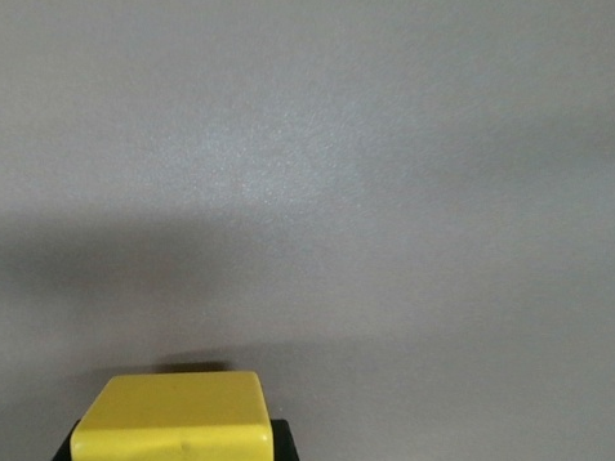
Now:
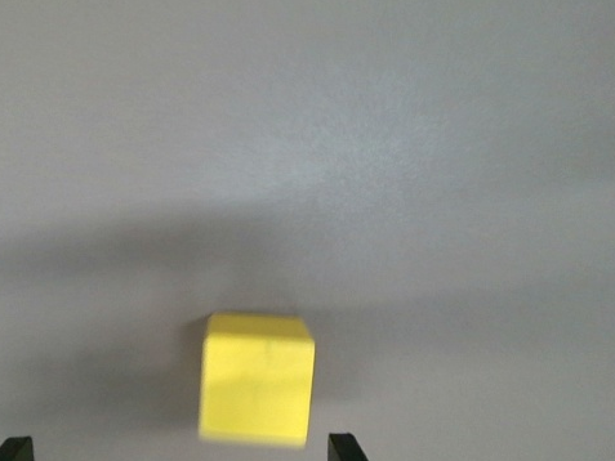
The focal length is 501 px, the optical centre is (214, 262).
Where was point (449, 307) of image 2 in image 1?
[425, 342]
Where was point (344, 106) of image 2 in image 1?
[277, 55]
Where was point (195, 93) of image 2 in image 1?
[54, 30]
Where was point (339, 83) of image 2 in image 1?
[269, 21]
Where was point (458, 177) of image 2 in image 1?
[435, 160]
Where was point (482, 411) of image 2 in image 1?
out of view
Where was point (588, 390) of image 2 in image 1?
[605, 449]
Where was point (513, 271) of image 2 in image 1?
[509, 290]
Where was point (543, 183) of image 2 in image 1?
[545, 170]
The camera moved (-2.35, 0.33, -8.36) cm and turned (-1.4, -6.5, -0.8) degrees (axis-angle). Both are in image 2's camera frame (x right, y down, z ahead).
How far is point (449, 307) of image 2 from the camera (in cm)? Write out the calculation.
In image 1: (425, 342)
Lens distortion: small
With the camera's turn undone = (425, 342) rotated by (1.4, 6.5, 0.8) degrees = (493, 337)
Shift in x = 493 - 449 = 44 px
Pixels from centre = 493 - 214 = 279 px
Depth = (focal length × move right - pixels from centre × move ahead) / shift = (501 × (-2.35) - 279 × (-8.36)) / 44 = (-1177.35 - (-2332.44)) / 44 = 1155.09 / 44 = 26.3 cm
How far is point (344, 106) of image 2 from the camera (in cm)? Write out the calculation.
In image 1: (277, 55)
Lens distortion: small
With the camera's turn undone = (277, 55) rotated by (1.4, 6.5, 0.8) degrees = (340, 37)
Shift in y = 37 - 106 = -69 px
Pixels from centre = 37 - 262 = -225 px
Depth = (focal length × move down - pixels from centre × move ahead) / shift = (501 × 0.33 - (-225) × (-8.36)) / (-69) = (165.33 - 1881) / (-69) = -1715.67 / (-69) = 24.9 cm
